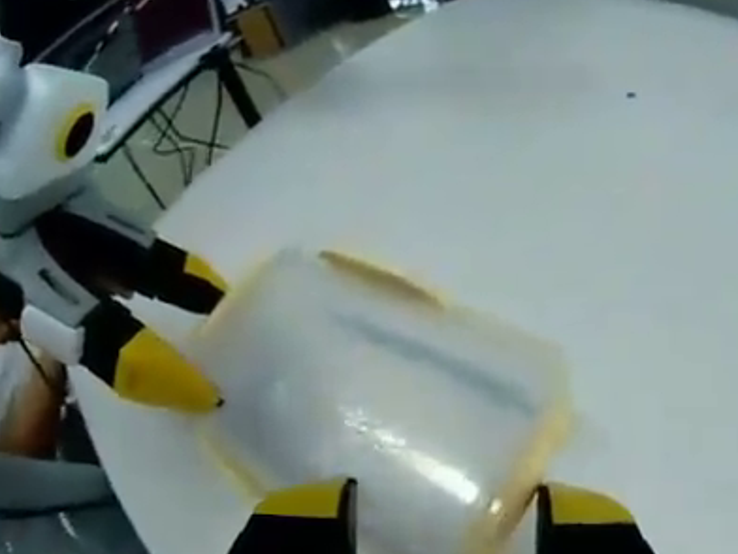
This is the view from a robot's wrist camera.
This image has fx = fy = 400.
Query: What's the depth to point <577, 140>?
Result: Close to 11.9 in.
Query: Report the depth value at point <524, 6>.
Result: 24.9 in or so.
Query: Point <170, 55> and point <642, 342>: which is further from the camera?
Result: That would be point <170, 55>.
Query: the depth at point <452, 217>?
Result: 11.4 in, roughly.
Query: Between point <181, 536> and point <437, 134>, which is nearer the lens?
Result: point <181, 536>
